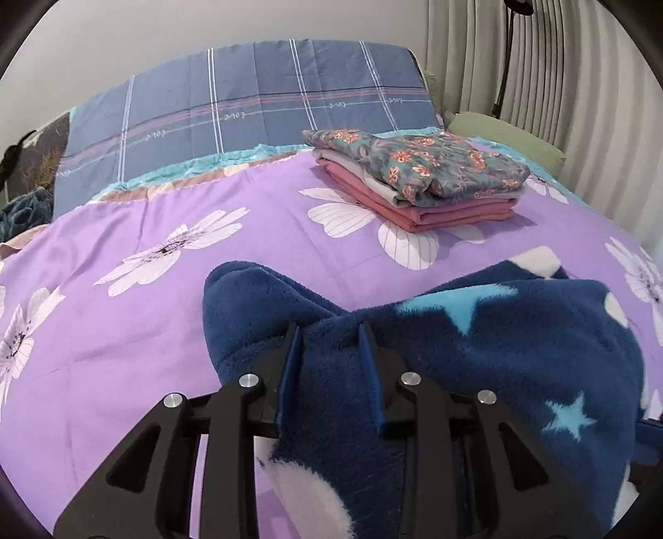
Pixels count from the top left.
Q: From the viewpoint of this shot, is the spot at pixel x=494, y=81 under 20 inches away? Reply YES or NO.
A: NO
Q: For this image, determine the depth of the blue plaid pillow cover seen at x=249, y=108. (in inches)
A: 26.1
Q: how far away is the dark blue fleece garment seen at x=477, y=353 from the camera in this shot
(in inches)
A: 3.8
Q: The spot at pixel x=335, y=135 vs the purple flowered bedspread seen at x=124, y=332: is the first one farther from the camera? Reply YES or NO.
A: YES
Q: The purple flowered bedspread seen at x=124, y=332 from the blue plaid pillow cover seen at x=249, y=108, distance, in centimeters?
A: 76.4
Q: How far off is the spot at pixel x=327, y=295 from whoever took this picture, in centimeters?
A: 18.0
